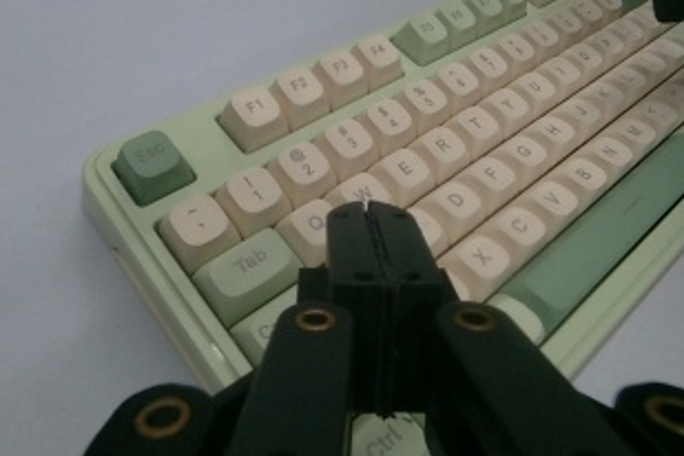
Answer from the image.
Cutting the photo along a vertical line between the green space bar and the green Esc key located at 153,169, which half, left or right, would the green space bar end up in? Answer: right
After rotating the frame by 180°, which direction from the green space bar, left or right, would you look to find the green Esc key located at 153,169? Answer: right
